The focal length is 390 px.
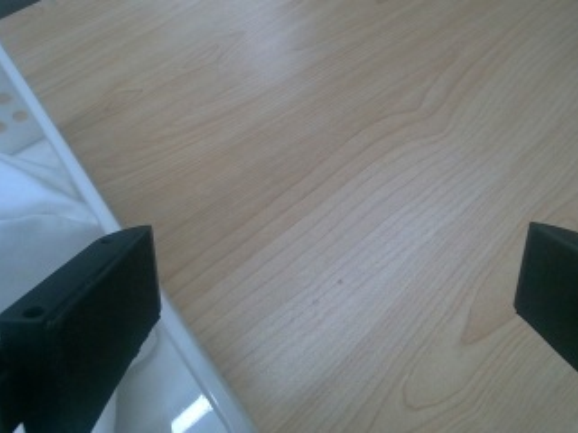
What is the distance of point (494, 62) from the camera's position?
0.943ft

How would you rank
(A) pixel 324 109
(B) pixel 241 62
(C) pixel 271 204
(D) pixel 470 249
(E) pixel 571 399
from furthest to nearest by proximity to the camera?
(B) pixel 241 62, (A) pixel 324 109, (C) pixel 271 204, (D) pixel 470 249, (E) pixel 571 399

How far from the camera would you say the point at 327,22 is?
328 millimetres

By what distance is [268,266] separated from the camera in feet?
0.740

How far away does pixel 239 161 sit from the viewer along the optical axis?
10.42 inches

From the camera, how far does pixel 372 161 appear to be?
25.4 cm

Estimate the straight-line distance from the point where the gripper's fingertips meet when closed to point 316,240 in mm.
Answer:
117

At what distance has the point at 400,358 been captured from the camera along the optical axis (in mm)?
194

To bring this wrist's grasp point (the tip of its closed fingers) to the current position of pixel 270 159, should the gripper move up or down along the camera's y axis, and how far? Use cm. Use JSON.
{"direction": "up", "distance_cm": 4.5}

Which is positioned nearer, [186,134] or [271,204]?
[271,204]

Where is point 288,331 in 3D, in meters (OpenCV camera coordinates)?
(0.000, 0.060, 0.206)

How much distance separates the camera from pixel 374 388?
189 millimetres

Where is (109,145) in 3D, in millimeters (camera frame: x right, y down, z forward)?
(-129, -51, 283)

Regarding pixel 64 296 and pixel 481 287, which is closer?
pixel 64 296

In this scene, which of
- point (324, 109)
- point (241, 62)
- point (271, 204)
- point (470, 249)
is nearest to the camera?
point (470, 249)

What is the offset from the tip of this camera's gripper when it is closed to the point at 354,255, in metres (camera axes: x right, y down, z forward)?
(0.026, 0.015, 0.110)

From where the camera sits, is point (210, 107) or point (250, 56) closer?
point (210, 107)

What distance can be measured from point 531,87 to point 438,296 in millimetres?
175

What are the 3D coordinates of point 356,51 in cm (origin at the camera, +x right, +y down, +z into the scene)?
(5.3, -13.0, 30.7)

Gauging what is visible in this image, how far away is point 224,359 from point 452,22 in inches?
12.02

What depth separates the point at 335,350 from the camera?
0.653ft

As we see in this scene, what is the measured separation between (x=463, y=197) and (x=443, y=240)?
0.033m

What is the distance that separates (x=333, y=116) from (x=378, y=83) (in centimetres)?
4.5

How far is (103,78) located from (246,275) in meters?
0.216

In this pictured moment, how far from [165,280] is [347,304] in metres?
0.105

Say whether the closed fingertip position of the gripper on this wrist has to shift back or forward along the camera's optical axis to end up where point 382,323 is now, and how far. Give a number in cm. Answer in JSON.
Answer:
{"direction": "forward", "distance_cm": 9.0}

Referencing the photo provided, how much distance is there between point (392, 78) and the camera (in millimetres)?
289
